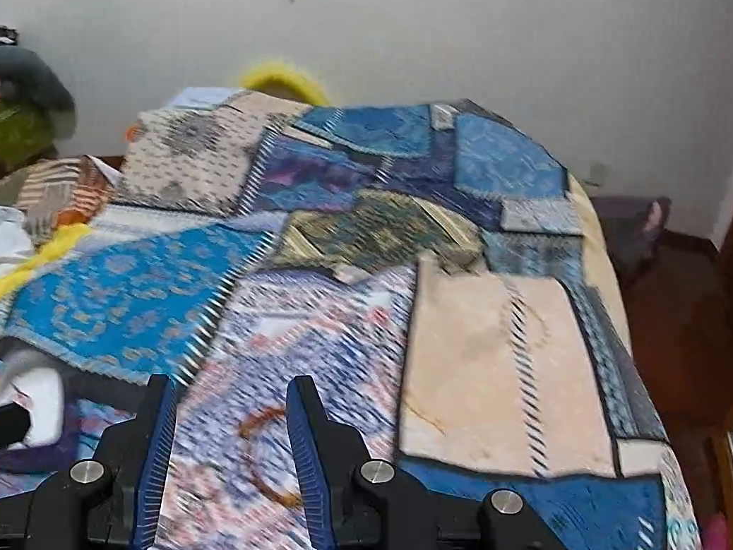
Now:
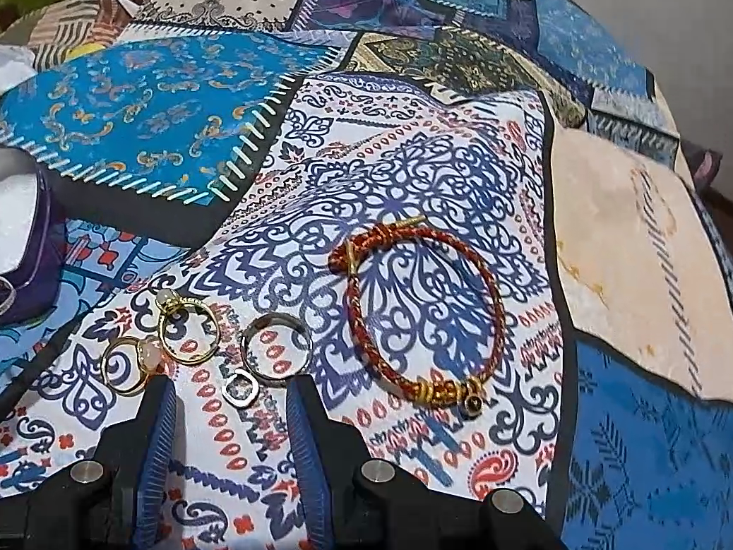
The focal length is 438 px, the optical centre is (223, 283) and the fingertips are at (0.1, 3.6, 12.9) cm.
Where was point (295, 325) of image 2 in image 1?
[217, 468]
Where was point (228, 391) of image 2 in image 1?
[179, 503]
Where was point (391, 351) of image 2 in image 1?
[272, 479]
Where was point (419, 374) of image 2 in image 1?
[288, 491]
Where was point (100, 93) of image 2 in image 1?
[92, 297]
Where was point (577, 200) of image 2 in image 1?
[436, 352]
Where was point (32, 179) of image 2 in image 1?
[53, 372]
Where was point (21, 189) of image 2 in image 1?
[47, 381]
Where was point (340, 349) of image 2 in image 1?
[244, 480]
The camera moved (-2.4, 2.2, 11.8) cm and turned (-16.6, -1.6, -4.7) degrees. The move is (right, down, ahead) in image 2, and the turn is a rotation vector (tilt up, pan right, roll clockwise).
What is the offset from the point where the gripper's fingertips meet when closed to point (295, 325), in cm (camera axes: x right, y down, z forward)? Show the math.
In image 1: (217, 468)
Lens distortion: small
Without the rotation = (217, 468) rotated by (16.6, 1.6, 4.7) degrees = (220, 331)
Disparity in x = 220 - 295 = -75 px
Pixels from centre = 220 - 223 = -3 px
Depth = (focal length * move right - pixels from centre * move ahead) / disparity = (438 * (-2.4) - (-3) * 11.8) / (-75) = (-1051.2 - (-35.4)) / (-75) = -1015.8 / (-75) = 13.5 cm
Right of the camera = (x - centre x) * depth / focal length = (295 - 223) * 13.5 / 438 = 2.2 cm
Down from the camera = (y - centre y) * depth / focal length = (325 - 283) * 13.5 / 438 = 1.3 cm
From the fingertips = (right, down, depth) - fingertips = (2.2, 1.3, 13.5) - (0.1, 3.6, 12.9) = (2.1, -2.3, 0.6) cm
Is that point where the fingertips would close? no
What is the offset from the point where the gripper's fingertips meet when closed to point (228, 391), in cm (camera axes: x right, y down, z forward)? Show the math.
In image 1: (179, 503)
Lens distortion: too large to triangulate
Estimated depth ≈ 12.7 cm
Right of the camera = (x - centre x) * depth / focal length = (228 - 223) * 12.7 / 438 = 0.1 cm
Down from the camera = (y - centre y) * depth / focal length = (391 - 283) * 12.7 / 438 = 3.1 cm
From the fingertips = (right, down, depth) - fingertips = (0.1, 3.1, 12.7) - (0.1, 3.6, 12.9) = (0.0, -0.5, -0.2) cm
Is that point where the fingertips would close? yes
